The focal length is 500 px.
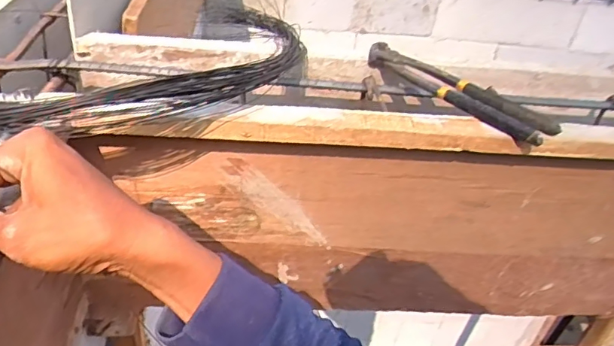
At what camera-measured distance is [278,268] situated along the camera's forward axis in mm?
609

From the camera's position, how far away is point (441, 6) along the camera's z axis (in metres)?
1.888

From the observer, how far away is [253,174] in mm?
525

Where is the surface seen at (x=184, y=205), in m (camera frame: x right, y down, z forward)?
(-0.132, 0.035, 0.543)

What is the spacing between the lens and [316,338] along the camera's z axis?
0.349 metres

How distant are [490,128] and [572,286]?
1.115 ft

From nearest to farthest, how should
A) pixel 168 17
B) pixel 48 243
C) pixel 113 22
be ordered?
pixel 48 243 → pixel 113 22 → pixel 168 17

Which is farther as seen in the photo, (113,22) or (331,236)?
(113,22)

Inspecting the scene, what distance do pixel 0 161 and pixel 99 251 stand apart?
3.13 inches

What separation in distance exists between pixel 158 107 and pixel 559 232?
0.495 metres

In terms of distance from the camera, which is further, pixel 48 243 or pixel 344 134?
pixel 344 134

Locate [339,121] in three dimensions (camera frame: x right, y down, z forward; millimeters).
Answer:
(30, -48, 466)

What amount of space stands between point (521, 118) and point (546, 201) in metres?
0.144

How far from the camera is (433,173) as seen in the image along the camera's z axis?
54.0 cm

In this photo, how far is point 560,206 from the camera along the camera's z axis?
0.597m

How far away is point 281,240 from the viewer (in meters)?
0.577

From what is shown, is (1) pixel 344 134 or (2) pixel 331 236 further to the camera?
(2) pixel 331 236

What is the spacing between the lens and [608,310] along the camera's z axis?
745mm

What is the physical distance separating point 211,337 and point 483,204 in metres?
0.369

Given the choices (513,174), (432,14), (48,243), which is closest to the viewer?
(48,243)

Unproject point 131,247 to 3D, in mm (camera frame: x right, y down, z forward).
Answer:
(-105, 44, 303)

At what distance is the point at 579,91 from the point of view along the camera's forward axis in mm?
674

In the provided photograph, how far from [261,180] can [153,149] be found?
0.372 feet
